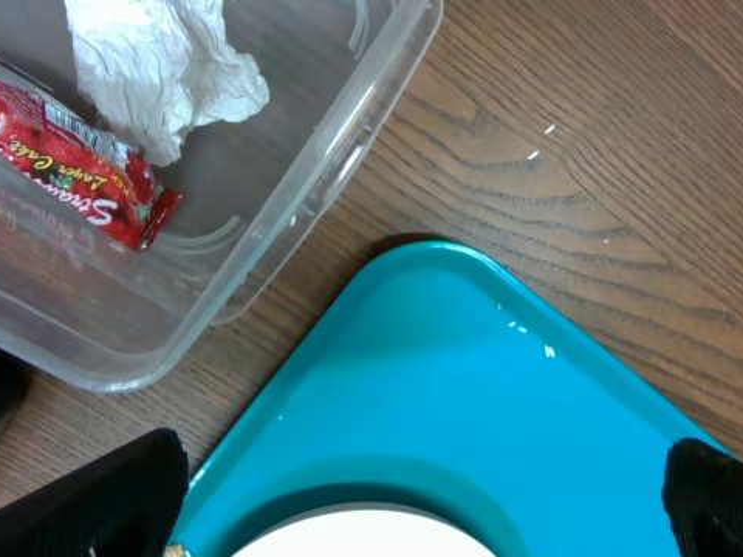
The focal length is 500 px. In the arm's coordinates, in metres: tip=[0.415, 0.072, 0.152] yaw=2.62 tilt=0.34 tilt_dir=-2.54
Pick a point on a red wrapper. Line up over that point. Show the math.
Red wrapper: at (73, 157)
Spot straight below the gripper: (377, 302)
Offset right in the image ≈ -0.117 m
Offset up in the image ≈ 0.064 m
Image right, in the arm's axes = (cos(yaw), sin(yaw)) = (cos(2.62), sin(2.62)) = (-0.867, 0.498)
Image up, in the arm's axes = (-sin(yaw), cos(yaw)) = (-0.498, -0.867)
Move = offset right × image right + offset up × image up = -0.117 × (-0.867, 0.498) + 0.064 × (-0.498, -0.867) = (0.070, -0.114) m
Goal = tip + move = (0.415, 0.072) + (0.070, -0.114) = (0.485, -0.042) m
Length of the move = √(0.070² + (-0.114)²) = 0.134 m
Already lined up (within 0.02 m)? 0.134 ≥ 0.02, so no
